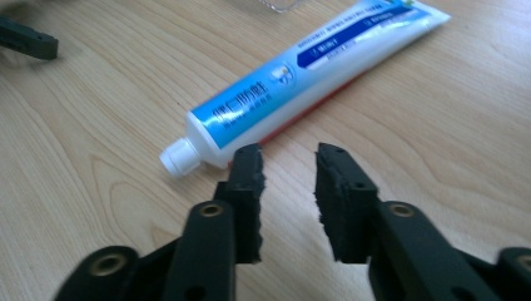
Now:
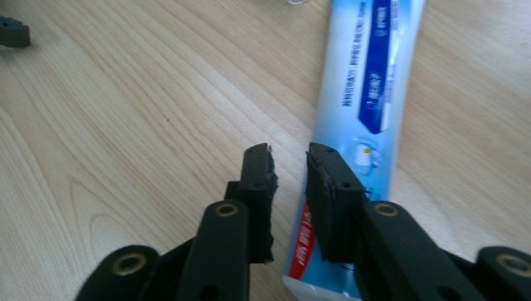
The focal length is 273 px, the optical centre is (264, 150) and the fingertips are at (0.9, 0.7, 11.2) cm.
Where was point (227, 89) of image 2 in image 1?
[228, 76]
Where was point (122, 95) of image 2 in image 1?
[137, 89]
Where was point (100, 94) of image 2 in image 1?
[119, 89]
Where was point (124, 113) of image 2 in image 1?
[140, 102]
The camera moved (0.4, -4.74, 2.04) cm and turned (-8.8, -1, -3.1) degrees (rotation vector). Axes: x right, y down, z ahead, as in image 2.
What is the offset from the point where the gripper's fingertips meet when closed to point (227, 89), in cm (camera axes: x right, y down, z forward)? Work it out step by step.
In image 1: (228, 76)
Lens distortion: small
Without the rotation = (228, 76) rotated by (8.8, 1, 3.1) degrees = (236, 27)
Shift in y = 27 - 89 = -62 px
Pixels from centre = 27 - 150 = -123 px
Depth = (focal length · move down - pixels from centre · move ahead) / shift = (273 · (-4.74) - (-123) · 2.04) / (-62) = (-1294.02 - (-250.92)) / (-62) = -1043.1 / (-62) = 16.8 cm
Right of the camera = (x - centre x) · depth / focal length = (227 - 264) · 16.8 / 273 = -2.3 cm
Down from the camera = (y - centre y) · depth / focal length = (89 - 150) · 16.8 / 273 = -3.8 cm
From the fingertips = (right, down, depth) - fingertips = (-2.3, -3.8, 16.8) - (0.9, 0.7, 11.2) = (-3.2, -4.5, 5.6) cm
Between the fingers? no
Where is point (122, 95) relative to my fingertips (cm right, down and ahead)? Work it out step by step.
In image 1: (137, 89)
Lens distortion: small
Without the rotation = (137, 89) rotated by (8.8, 1, 3.1) degrees = (141, 37)
Shift in y = 37 - 95 = -58 px
Pixels from centre = 37 - 150 = -113 px
Depth = (focal length · move down - pixels from centre · move ahead) / shift = (273 · (-4.74) - (-113) · 2.04) / (-58) = (-1294.02 - (-230.52)) / (-58) = -1063.5 / (-58) = 18.3 cm
Right of the camera = (x - centre x) · depth / focal length = (122 - 264) · 18.3 / 273 = -9.5 cm
Down from the camera = (y - centre y) · depth / focal length = (95 - 150) · 18.3 / 273 = -3.7 cm
From the fingertips = (right, down, depth) - fingertips = (-9.5, -3.7, 18.3) - (0.9, 0.7, 11.2) = (-10.4, -4.4, 7.1) cm
Between the fingers? no
